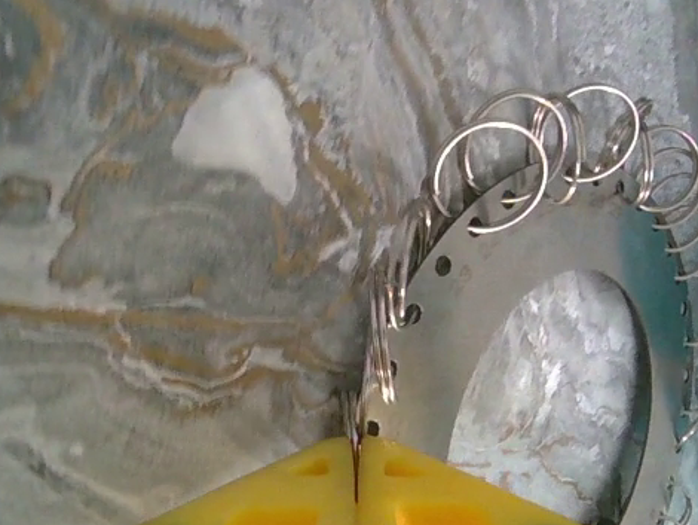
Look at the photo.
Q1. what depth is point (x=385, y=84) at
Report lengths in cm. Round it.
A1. Roughly 10 cm.

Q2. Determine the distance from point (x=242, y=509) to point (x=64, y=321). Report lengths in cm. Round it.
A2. Roughly 3 cm.

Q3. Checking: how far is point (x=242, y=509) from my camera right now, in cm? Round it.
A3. Roughly 7 cm.

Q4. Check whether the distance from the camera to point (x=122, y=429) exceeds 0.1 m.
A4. No.

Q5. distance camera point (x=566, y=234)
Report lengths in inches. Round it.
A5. Roughly 6 in.

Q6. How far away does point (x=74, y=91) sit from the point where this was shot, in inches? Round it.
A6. Roughly 3 in.

